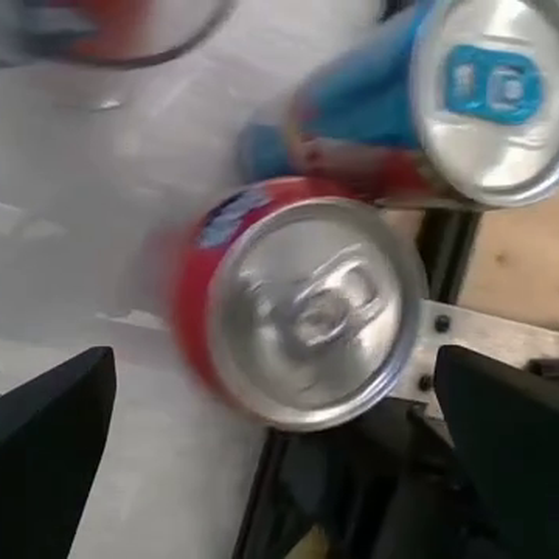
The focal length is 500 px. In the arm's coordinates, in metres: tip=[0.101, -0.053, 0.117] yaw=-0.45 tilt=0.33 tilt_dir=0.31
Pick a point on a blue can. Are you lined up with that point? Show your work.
Blue can: pixel (458, 101)
Going straight down, the gripper lands at: (257, 342)
Gap right in the picture ≈ 0.044 m
Gap up in the picture ≈ 0.059 m
Picture right, in the arm's axes = (cos(yaw), sin(yaw)) = (cos(-0.45), sin(-0.45)) = (0.900, -0.435)
Picture up, in the arm's axes = (-sin(yaw), cos(yaw)) = (0.435, 0.900)
Move = gap right * picture right + gap up * picture up = 0.044 * (0.900, -0.435) + 0.059 * (0.435, 0.900) = (0.065, 0.034) m
Target = tip + move = (0.101, -0.053) + (0.065, 0.034) = (0.166, -0.019) m
Length of the move = sqrt(0.065^2 + 0.034^2) = 0.073 m
Lined up (within 0.02 m)? 0.073 >= 0.02, so no
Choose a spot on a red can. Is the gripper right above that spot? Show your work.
Red can: pixel (303, 303)
Going straight down, the gripper lands at: (257, 342)
Gap right in the picture ≈ 0.012 m
Gap up in the picture ≈ 0.010 m
Picture right, in the arm's axes = (cos(yaw), sin(yaw)) = (cos(-0.45), sin(-0.45)) = (0.900, -0.435)
Picture up, in the arm's axes = (-sin(yaw), cos(yaw)) = (0.435, 0.900)
Move = gap right * picture right + gap up * picture up = 0.012 * (0.900, -0.435) + 0.010 * (0.435, 0.900) = (0.015, 0.004) m
Target = tip + move = (0.101, -0.053) + (0.015, 0.004) = (0.116, -0.049) m
Length of the move = sqrt(0.015^2 + 0.004^2) = 0.016 m
Lined up (within 0.02 m)? 0.016 < 0.02, so yes
